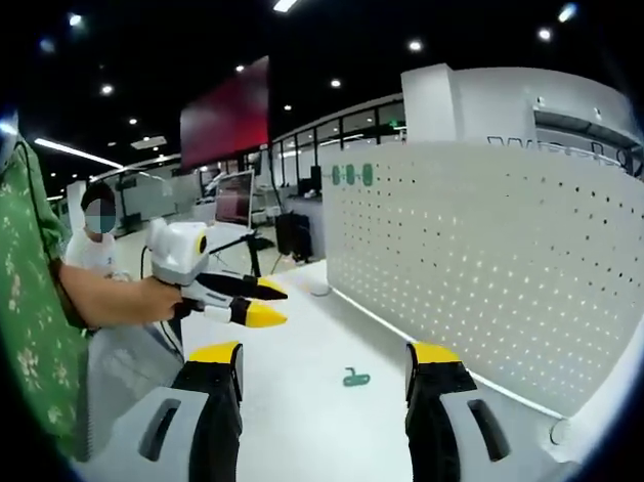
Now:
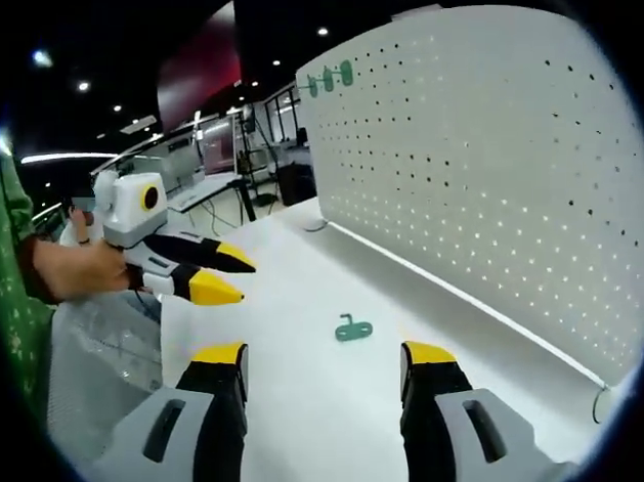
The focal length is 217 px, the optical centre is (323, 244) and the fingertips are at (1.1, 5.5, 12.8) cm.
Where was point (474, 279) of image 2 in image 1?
[463, 340]
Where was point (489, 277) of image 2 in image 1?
[474, 339]
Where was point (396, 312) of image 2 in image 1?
[390, 368]
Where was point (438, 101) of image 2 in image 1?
[444, 208]
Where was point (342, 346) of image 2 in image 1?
[344, 391]
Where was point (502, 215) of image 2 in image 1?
[488, 294]
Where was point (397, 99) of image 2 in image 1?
[407, 206]
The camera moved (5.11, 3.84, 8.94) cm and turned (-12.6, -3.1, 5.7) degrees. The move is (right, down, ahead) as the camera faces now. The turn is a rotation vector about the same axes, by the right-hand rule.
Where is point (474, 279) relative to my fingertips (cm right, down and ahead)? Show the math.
In image 1: (463, 340)
Lens distortion: too large to triangulate
Depth ≈ 23.3 cm
Right of the camera ≈ 19.9 cm
Down from the camera ≈ 4.6 cm
From the fingertips = (right, down, depth) − fingertips = (19.9, 4.6, 23.3) − (1.1, 5.5, 12.8) = (18.8, -0.9, 10.5) cm
Between the fingers? no
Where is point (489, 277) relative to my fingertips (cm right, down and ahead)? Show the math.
In image 1: (474, 339)
Lens distortion: too large to triangulate
Depth ≈ 21.0 cm
Right of the camera ≈ 20.7 cm
Down from the camera ≈ 4.1 cm
From the fingertips = (right, down, depth) − fingertips = (20.7, 4.1, 21.0) − (1.1, 5.5, 12.8) = (19.6, -1.4, 8.2) cm
Between the fingers? no
